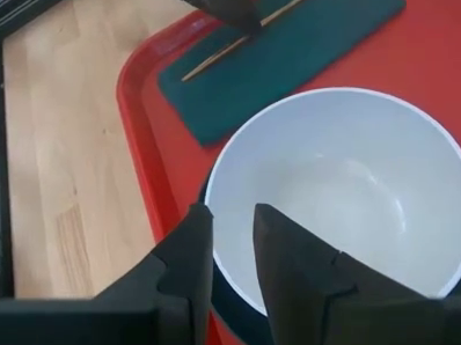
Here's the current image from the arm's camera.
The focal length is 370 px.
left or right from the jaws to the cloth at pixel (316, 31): right
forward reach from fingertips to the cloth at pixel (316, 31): 0.29 metres
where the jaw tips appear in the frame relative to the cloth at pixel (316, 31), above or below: below
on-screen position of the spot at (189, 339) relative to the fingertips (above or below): below
